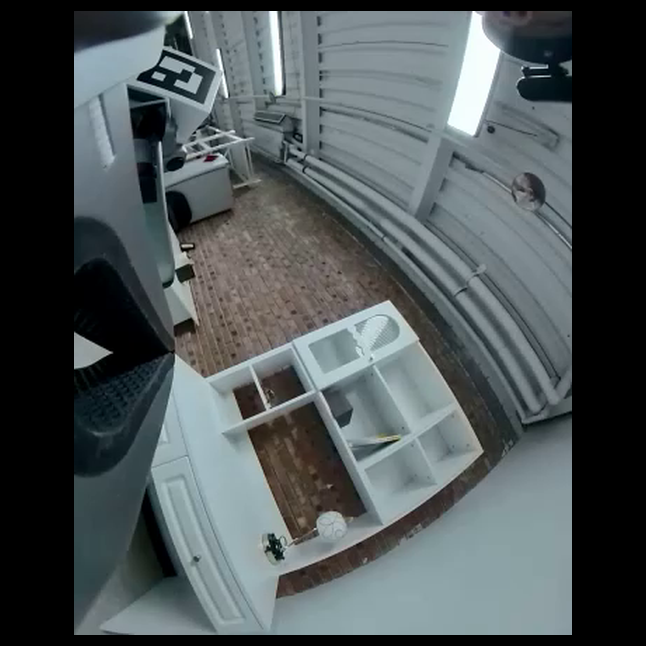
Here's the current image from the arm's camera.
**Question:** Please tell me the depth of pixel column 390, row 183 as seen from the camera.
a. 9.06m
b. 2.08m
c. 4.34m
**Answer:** b

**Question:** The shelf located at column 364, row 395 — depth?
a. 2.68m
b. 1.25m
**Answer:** b

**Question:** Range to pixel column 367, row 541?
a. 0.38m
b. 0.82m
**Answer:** b

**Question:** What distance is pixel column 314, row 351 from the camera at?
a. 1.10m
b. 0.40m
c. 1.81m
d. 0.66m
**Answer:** a

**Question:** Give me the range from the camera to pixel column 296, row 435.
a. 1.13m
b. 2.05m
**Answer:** a

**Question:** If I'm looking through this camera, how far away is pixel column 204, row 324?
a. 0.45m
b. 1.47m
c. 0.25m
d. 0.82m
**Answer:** b

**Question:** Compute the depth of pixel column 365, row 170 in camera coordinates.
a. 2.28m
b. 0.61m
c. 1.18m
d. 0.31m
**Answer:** a

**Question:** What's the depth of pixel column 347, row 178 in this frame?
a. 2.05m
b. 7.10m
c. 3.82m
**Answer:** a

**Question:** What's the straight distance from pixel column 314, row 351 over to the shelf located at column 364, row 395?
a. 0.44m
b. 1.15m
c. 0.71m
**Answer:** a

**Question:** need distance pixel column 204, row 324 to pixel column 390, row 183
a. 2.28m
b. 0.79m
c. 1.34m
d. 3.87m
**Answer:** a

